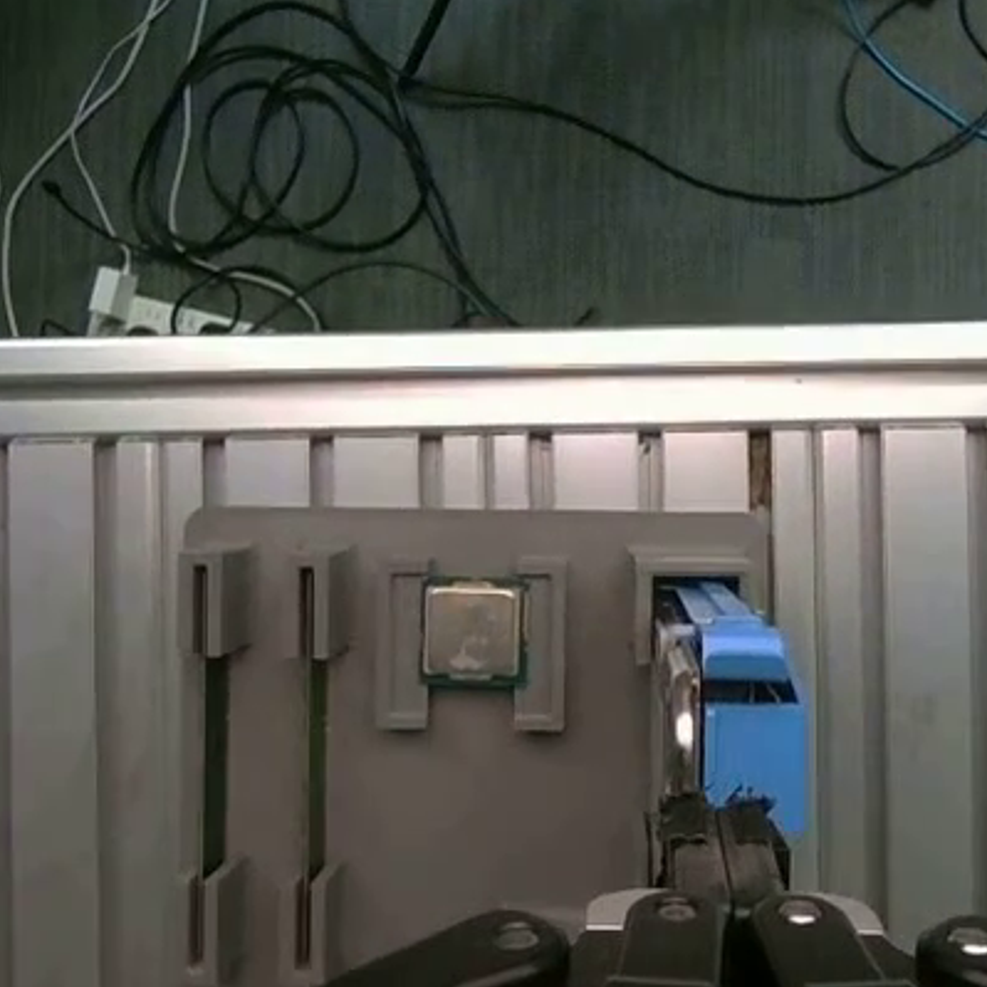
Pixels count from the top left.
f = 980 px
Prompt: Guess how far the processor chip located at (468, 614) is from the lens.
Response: 33.5cm

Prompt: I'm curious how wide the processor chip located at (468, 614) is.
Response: 3.3cm

